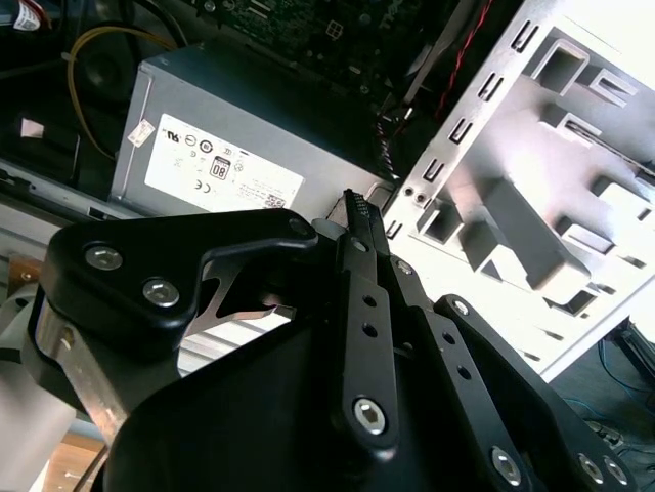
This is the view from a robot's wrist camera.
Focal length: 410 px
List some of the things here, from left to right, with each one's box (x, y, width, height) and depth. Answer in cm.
yellow cable: [67, 26, 108, 134], 27.5 cm
gray metal power supply: [112, 42, 279, 177], 20.3 cm
green circuit board: [216, 0, 207, 101], 30.7 cm

